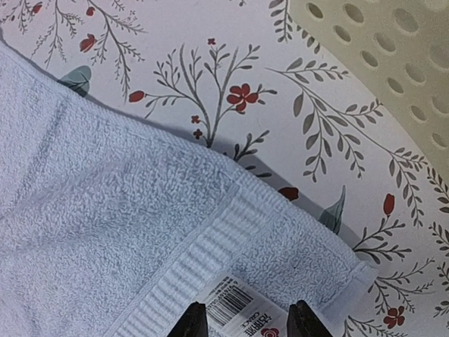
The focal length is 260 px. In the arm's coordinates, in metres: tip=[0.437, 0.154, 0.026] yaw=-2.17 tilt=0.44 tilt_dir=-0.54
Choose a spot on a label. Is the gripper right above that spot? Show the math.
Label: at (240, 313)
Spot straight below the gripper: (247, 296)
Gap right in the image: about -0.004 m
Gap up in the image: about -0.009 m
Image right, in the arm's axes = (cos(yaw), sin(yaw)) = (cos(-2.17), sin(-2.17)) = (-0.564, -0.826)
Image up, in the arm's axes = (-sin(yaw), cos(yaw)) = (0.826, -0.564)
Move = gap right * image right + gap up * image up = -0.004 * (-0.564, -0.826) + (-0.009) * (0.826, -0.564) = (-0.005, 0.008) m
Goal = tip + move = (0.437, 0.154) + (-0.005, 0.008) = (0.432, 0.162) m
Length of the move = sqrt((-0.005)^2 + 0.008^2) = 0.009 m
Lined up (within 0.02 m)? 0.009 < 0.02, so yes
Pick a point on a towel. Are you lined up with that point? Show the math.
Towel: at (124, 215)
Spot straight below the gripper: (247, 296)
Gap right in the image: about -0.059 m
Gap up in the image: about 0.036 m
Image right, in the arm's axes = (cos(yaw), sin(yaw)) = (cos(-2.17), sin(-2.17)) = (-0.564, -0.826)
Image up, in the arm's axes = (-sin(yaw), cos(yaw)) = (0.826, -0.564)
Move = gap right * image right + gap up * image up = -0.059 * (-0.564, -0.826) + 0.036 * (0.826, -0.564) = (0.063, 0.028) m
Goal = tip + move = (0.437, 0.154) + (0.063, 0.028) = (0.500, 0.182) m
Length of the move = sqrt(0.063^2 + 0.028^2) = 0.069 m
Lined up (within 0.02 m)? 0.069 >= 0.02, so no
